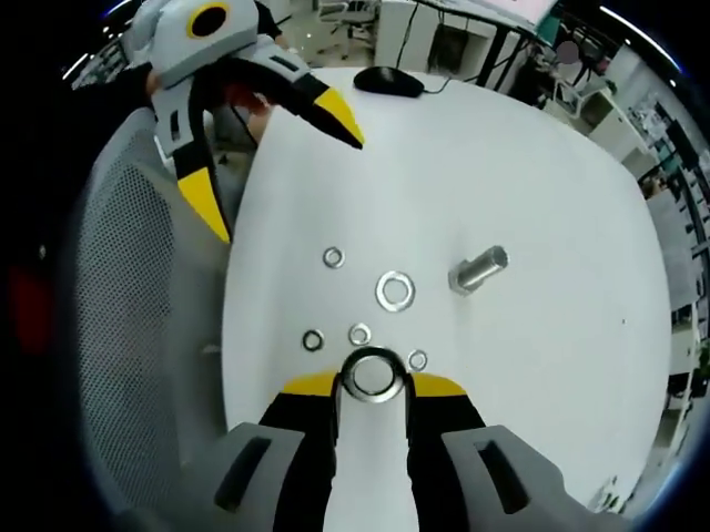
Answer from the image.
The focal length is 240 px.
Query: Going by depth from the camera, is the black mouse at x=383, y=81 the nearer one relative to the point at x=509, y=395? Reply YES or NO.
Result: NO.
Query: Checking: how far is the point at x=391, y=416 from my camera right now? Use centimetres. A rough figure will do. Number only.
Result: 18
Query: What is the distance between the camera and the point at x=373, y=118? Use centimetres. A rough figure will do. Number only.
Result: 27
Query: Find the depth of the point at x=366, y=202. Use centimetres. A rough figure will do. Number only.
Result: 23
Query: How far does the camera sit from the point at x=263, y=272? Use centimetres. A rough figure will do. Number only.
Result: 21
